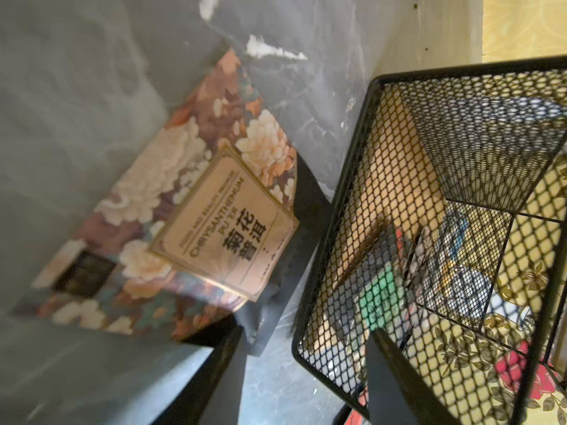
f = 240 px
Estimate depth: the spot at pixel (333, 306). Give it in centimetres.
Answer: Estimated at 13.3 cm.
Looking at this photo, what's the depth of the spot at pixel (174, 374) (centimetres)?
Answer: Maybe 9.0 cm.
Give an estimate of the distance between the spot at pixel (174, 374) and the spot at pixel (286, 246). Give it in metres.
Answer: Roughly 0.060 m in a straight line.
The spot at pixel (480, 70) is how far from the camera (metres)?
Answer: The spot at pixel (480, 70) sits about 0.098 m away.
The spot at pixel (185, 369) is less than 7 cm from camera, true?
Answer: no
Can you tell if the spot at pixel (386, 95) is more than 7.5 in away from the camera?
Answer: no
